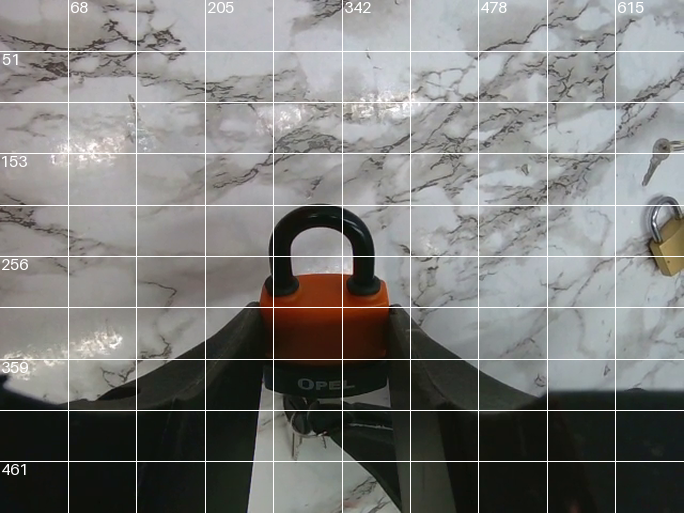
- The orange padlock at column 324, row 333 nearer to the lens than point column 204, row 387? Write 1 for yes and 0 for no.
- 0
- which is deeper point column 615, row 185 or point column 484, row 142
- point column 615, row 185
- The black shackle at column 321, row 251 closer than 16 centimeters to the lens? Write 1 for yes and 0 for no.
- 0
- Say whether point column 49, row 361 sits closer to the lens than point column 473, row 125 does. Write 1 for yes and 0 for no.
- 1
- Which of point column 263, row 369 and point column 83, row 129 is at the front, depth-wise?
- point column 263, row 369
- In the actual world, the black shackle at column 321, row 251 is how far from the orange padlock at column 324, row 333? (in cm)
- 8.6 centimeters
